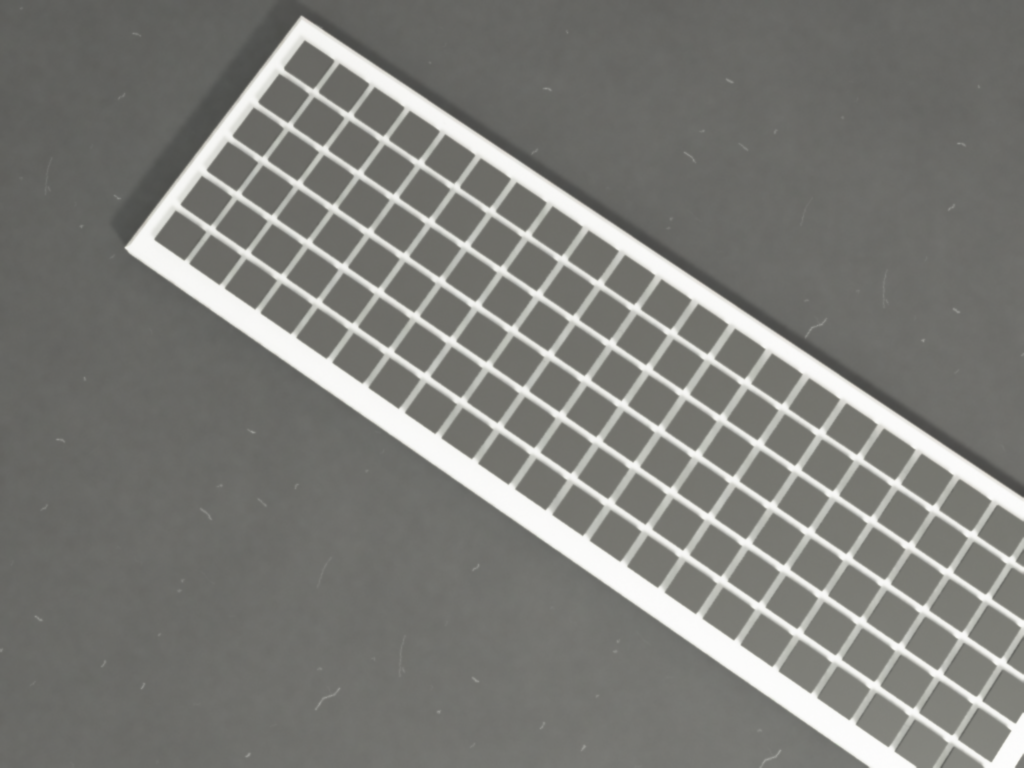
The depth of the keyboard @ <610, 406> is 28 inches.
Along the camera's viewing axis, the spot at pixel <810, 315> is 29 inches out.
The camera is separated from the spot at pixel <388, 698> by 28 inches.
The scene depth at the spot at pixel <249, 606> is 28 inches.
